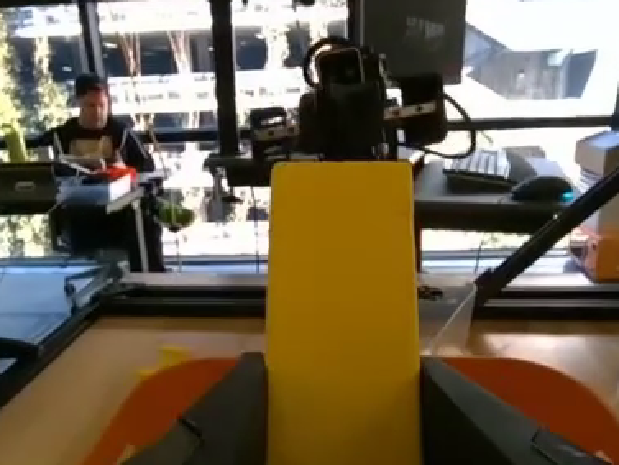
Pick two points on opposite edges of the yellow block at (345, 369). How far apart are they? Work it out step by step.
Actual size: about 2.7 cm
Opposite edges: (268, 369), (417, 369)
Size in pixels = 417 - 268 = 149 px
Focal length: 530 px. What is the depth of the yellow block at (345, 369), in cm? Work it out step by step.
Distance from the camera = focal length * actual size / size in pixels = 530 * 2.7 / 149 = 9.6 cm
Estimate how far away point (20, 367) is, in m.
0.587
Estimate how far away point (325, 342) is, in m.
0.099
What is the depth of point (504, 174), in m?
1.138
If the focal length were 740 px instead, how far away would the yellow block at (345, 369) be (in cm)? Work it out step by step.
Distance from the camera = focal length * actual size / size in pixels = 740 * 2.7 / 149 = 13.4 cm
